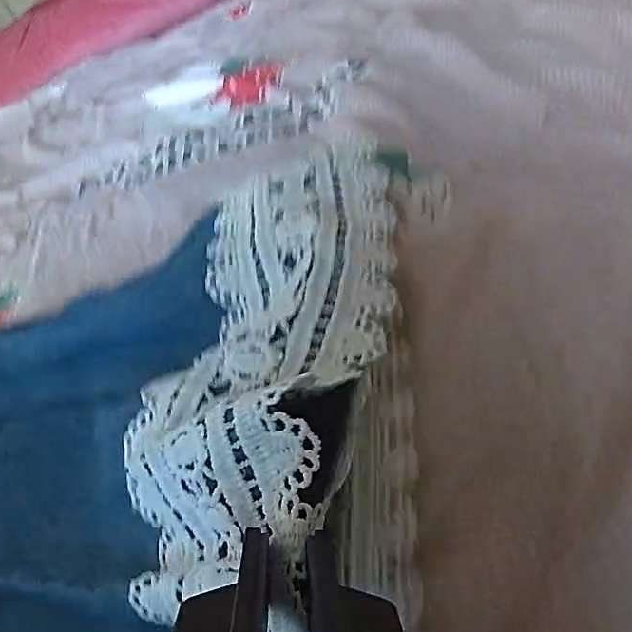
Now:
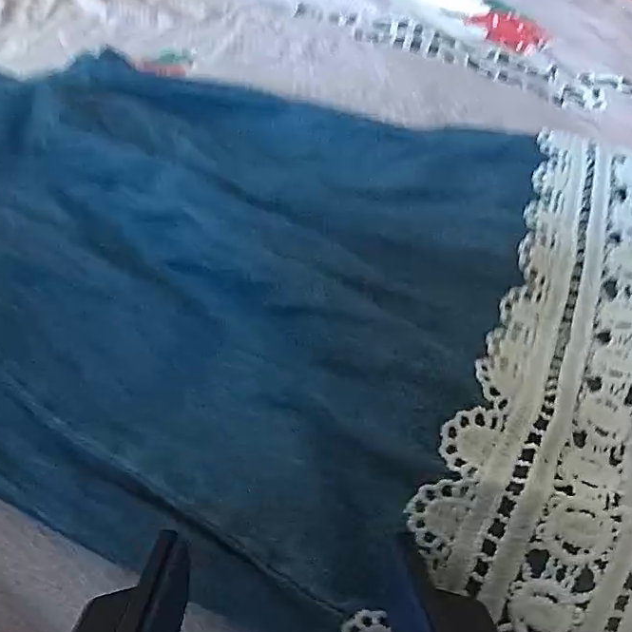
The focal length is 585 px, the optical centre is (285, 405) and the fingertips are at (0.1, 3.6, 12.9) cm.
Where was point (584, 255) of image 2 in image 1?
[271, 304]
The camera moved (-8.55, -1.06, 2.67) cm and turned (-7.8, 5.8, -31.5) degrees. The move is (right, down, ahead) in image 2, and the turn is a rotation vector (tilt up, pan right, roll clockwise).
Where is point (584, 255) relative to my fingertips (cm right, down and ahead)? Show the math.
Match in image 1: (271, 304)
Lens distortion: too large to triangulate
Estimated depth ≈ 15.7 cm
Right of the camera ≈ 9.1 cm
Down from the camera ≈ -4.6 cm
Offset = (right, down, depth) - fingertips = (9.1, -4.6, 15.7) - (0.1, 3.6, 12.9) = (9.0, -8.2, 2.8) cm
Would the fingertips close on that exact spot? no
